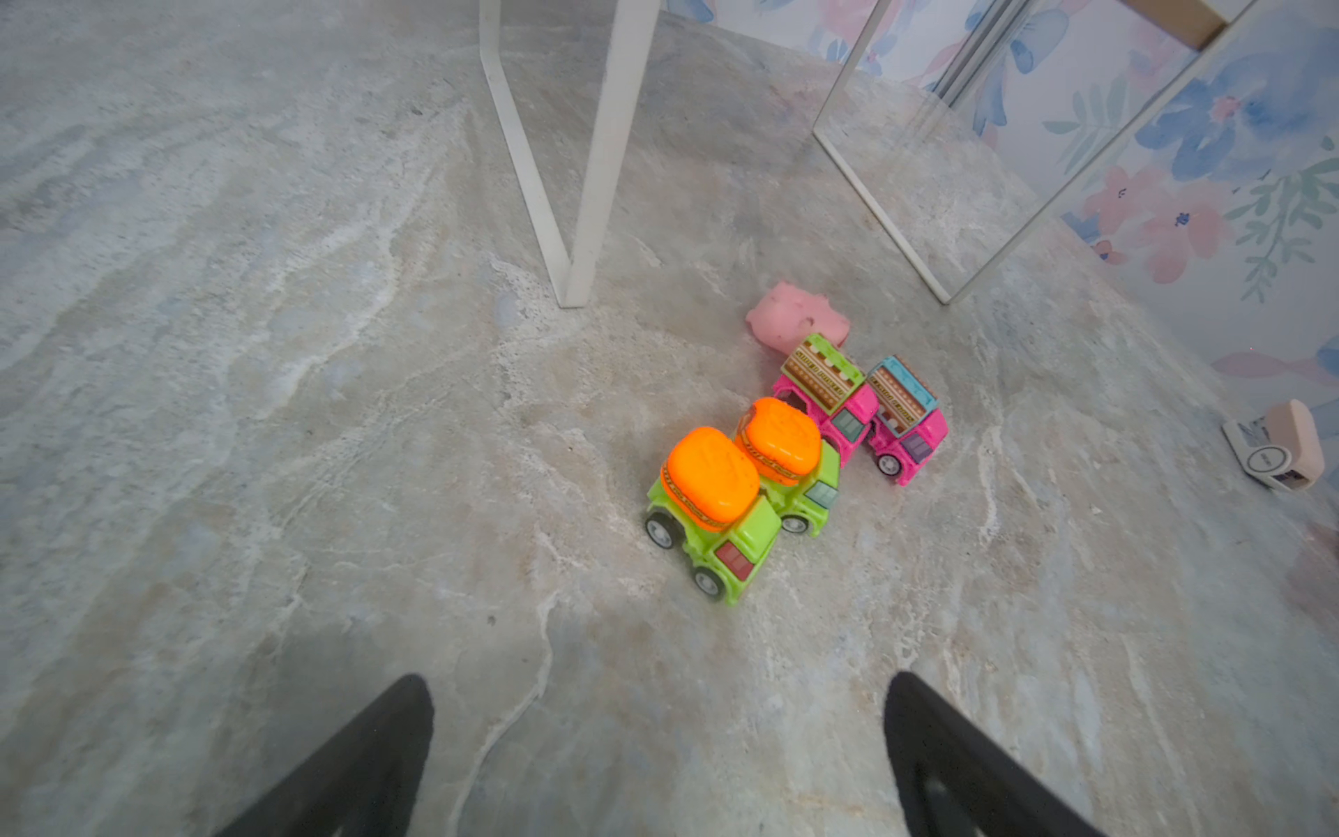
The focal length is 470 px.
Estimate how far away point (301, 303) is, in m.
0.17
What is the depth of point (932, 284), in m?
0.35
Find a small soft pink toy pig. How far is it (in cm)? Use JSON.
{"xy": [792, 312], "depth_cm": 22.7}
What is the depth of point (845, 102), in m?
0.51
